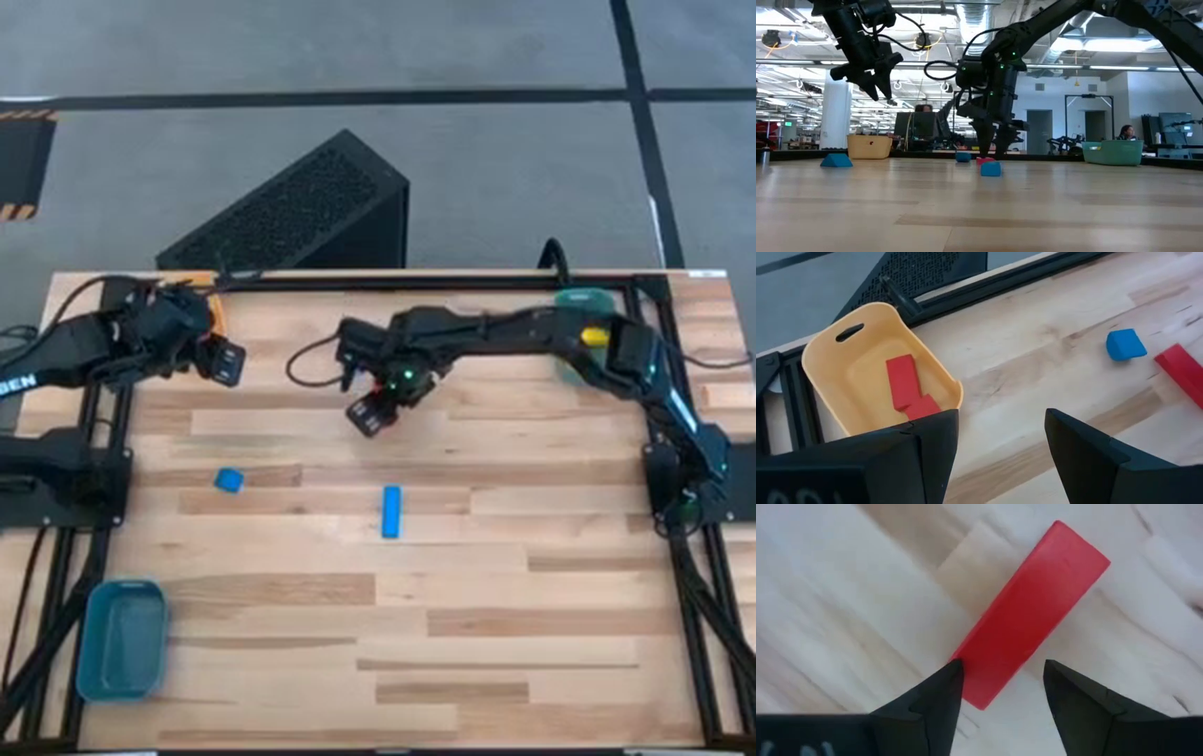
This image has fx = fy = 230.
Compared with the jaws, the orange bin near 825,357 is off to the left.
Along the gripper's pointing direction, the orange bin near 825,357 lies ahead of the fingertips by 5in.
